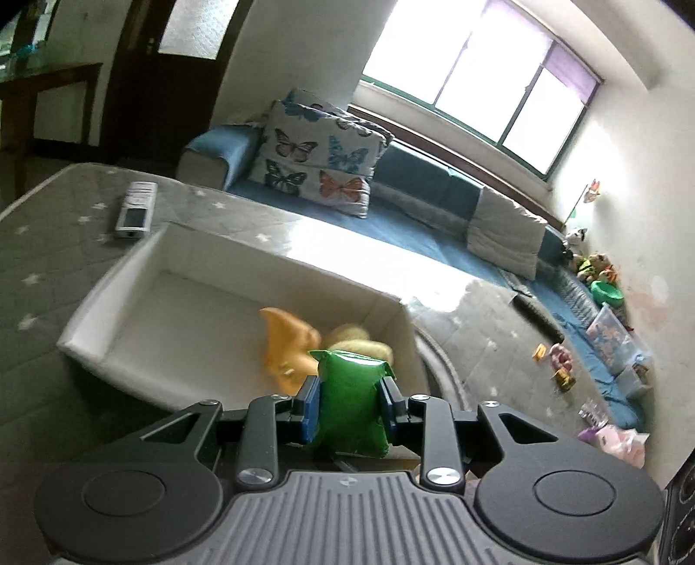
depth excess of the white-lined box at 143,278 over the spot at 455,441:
19.5 centimeters
